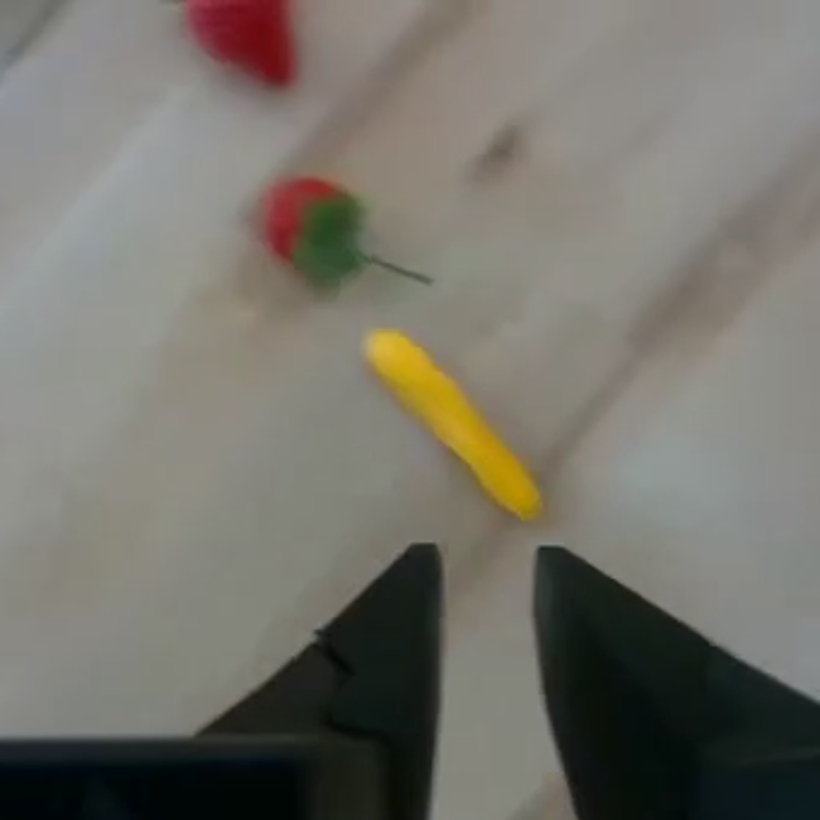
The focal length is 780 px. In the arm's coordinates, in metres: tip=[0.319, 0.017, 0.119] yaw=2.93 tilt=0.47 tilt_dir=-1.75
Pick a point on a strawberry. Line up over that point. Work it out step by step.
Strawberry: pixel (252, 51)
Going straight down, the gripper lands at: (460, 557)
Offset right in the picture: about -0.059 m
Offset up in the picture: about 0.144 m
Picture right, in the arm's axes = (cos(yaw), sin(yaw)) = (cos(2.93), sin(2.93)) = (-0.978, 0.210)
Picture up, in the arm's axes = (-sin(yaw), cos(yaw)) = (-0.210, -0.978)
Move = offset right * picture right + offset up * picture up = -0.059 * (-0.978, 0.210) + 0.144 * (-0.210, -0.978) = (0.027, -0.153) m
New position = tip + move = (0.319, 0.017) + (0.027, -0.153) = (0.346, -0.136) m
Distance to move = sqrt(0.027^2 + (-0.153)^2) = 0.155 m
Lined up before the move (within 0.02 m)? 0.155 >= 0.02, so no
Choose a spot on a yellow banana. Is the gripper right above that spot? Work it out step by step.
Yellow banana: pixel (428, 394)
Going straight down, the gripper lands at: (460, 557)
Offset right in the picture: about -0.009 m
Offset up in the picture: about 0.046 m
Picture right, in the arm's axes = (cos(yaw), sin(yaw)) = (cos(2.93), sin(2.93)) = (-0.978, 0.210)
Picture up, in the arm's axes = (-sin(yaw), cos(yaw)) = (-0.210, -0.978)
Move = offset right * picture right + offset up * picture up = -0.009 * (-0.978, 0.210) + 0.046 * (-0.210, -0.978) = (-0.001, -0.047) m
New position = tip + move = (0.319, 0.017) + (-0.001, -0.047) = (0.318, -0.030) m
Distance to move = sqrt((-0.001)^2 + (-0.047)^2) = 0.047 m
Lined up (within 0.02 m)? 0.047 >= 0.02, so no
